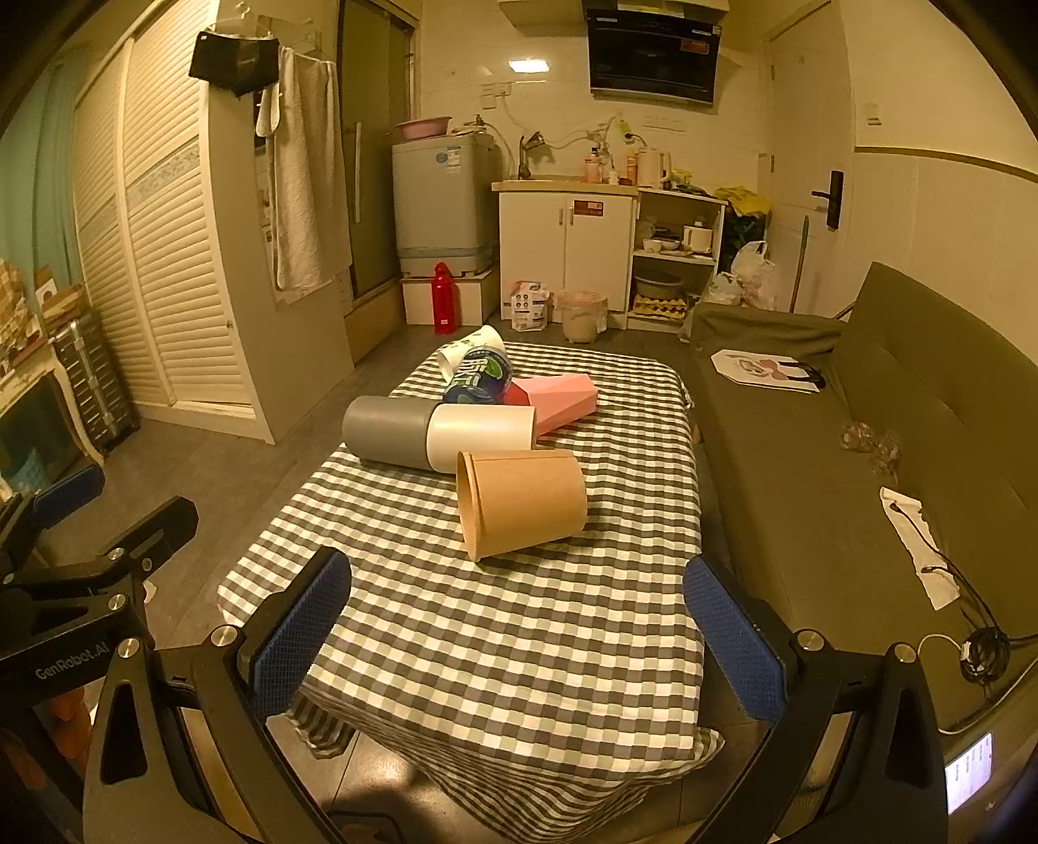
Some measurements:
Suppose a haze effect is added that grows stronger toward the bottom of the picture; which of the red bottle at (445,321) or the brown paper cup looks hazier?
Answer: The brown paper cup.
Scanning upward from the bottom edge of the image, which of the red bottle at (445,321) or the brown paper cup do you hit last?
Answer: The red bottle.
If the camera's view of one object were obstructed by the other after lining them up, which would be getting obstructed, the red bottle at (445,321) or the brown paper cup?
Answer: The red bottle.
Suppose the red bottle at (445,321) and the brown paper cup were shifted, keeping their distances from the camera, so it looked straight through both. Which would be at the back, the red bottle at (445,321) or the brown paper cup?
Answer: The red bottle.
